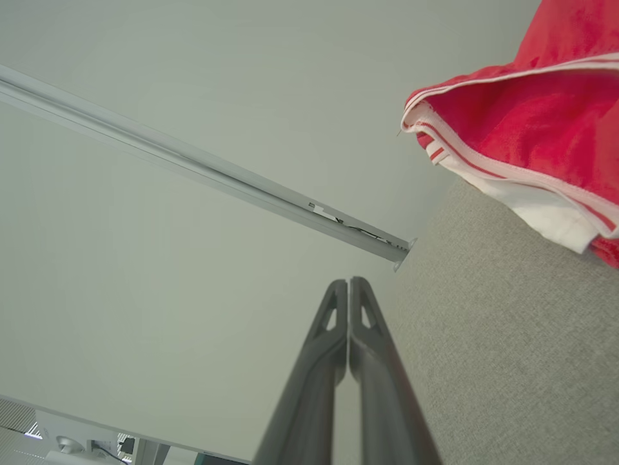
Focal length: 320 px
What's the distance to pixel x=339, y=221 from the camera position? [inches] No need to be exact. Just the number.
Answer: 31
For this image, determine the depth of the jersey near x=576, y=128. [inches] No need to be exact. Just the number.
Answer: 6
Find the distance between pixel x=117, y=101 and the jersey near x=576, y=128. [inches] No need to be exact. Just the number.
Answer: 31
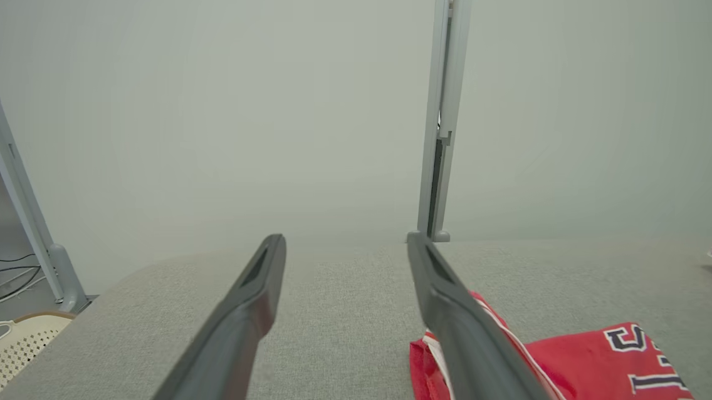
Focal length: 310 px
What's the distance to the garment near x=579, y=370 from the camera position? [inches] No need to be exact. Just the number.
Answer: 8
For this image, determine the depth of pixel x=297, y=23. [inches] No need to be exact. Just the number.
Answer: 26
Find the distance between pixel x=195, y=313 and the garment near x=579, y=370. [inches] No need to be exact. Just the number.
Answer: 15
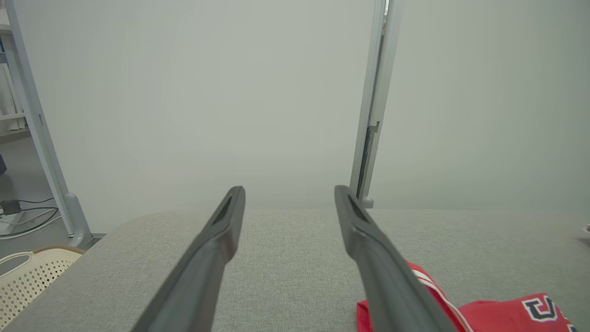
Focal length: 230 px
What's the distance to the garment near x=498, y=315 from the camera position? [inches] No need to be exact. Just the number.
Answer: 8
For this image, determine the depth of pixel x=166, y=123. [inches] No need to be exact. Just the number.
Answer: 27
Find the distance between pixel x=484, y=51 and the garment near x=498, y=315. [inches] No need to be exact. Just the number.
Answer: 30
